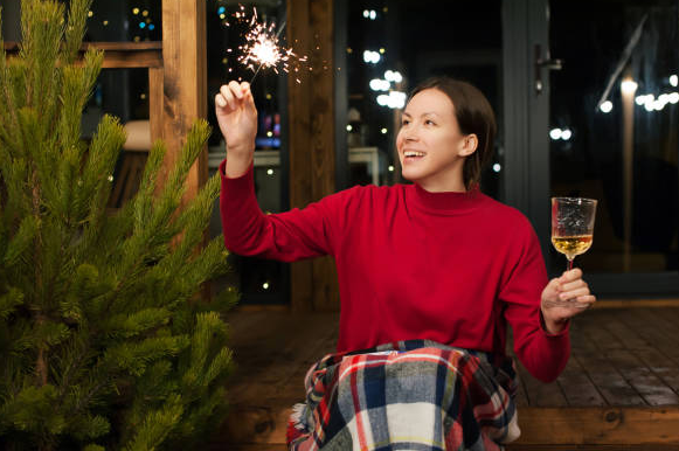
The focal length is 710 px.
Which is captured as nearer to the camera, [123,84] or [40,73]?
[40,73]

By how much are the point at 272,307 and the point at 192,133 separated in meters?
2.33

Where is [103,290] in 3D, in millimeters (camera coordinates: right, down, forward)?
(-460, 126, 1377)

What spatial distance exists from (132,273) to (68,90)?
394 millimetres

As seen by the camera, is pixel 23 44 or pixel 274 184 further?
pixel 274 184

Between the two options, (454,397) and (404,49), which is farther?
(404,49)

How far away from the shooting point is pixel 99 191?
1509 millimetres

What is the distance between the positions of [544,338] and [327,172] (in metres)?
2.45

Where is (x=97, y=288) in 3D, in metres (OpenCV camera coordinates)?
(-0.47, 0.12, 1.37)

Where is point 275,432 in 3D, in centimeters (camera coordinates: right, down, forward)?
(-17, 56, 192)

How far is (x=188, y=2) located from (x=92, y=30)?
1698 millimetres

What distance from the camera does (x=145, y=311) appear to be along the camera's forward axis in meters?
1.42

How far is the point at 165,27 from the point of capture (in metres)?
1.91

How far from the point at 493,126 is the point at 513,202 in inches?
83.1

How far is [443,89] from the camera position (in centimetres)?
158

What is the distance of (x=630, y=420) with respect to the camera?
188 centimetres

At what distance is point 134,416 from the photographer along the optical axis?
1.49m

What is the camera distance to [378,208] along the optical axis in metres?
1.63

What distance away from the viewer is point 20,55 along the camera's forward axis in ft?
4.91

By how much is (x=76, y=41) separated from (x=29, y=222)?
46cm

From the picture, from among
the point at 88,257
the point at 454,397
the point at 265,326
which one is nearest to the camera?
the point at 454,397

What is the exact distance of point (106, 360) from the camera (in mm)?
1443

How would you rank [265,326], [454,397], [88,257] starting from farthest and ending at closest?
[265,326]
[88,257]
[454,397]
